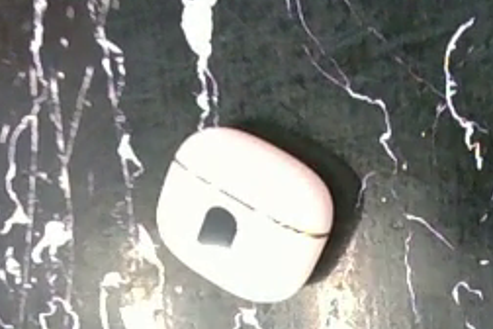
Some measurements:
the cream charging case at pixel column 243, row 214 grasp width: 5 centimeters
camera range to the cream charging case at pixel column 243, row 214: 22 centimeters
